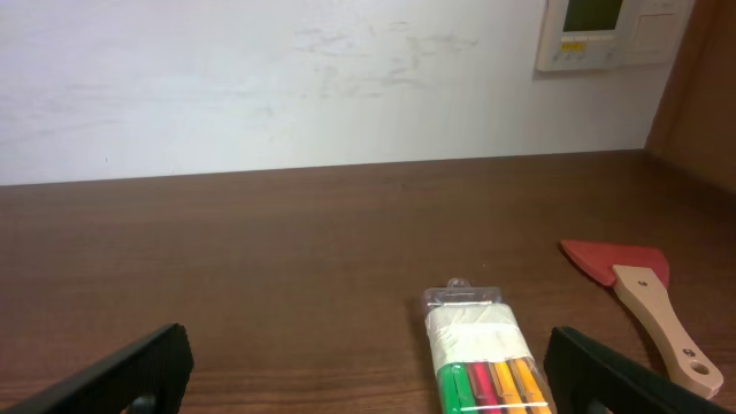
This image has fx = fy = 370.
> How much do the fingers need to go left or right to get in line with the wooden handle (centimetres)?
24.3 cm to the right
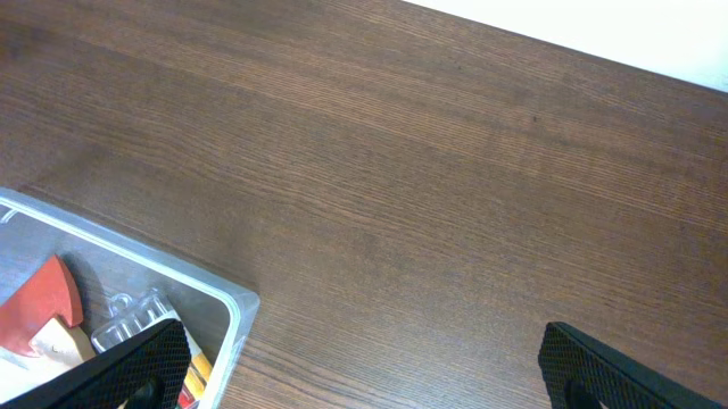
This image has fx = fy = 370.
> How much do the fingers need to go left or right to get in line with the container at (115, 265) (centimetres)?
25.1 cm to the left
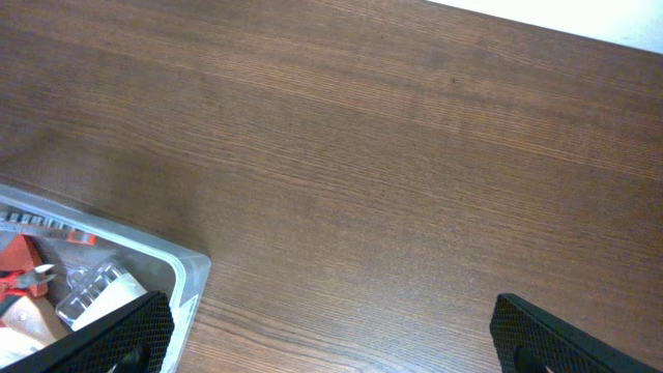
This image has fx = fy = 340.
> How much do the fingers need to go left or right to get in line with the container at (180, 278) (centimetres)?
11.8 cm to the left
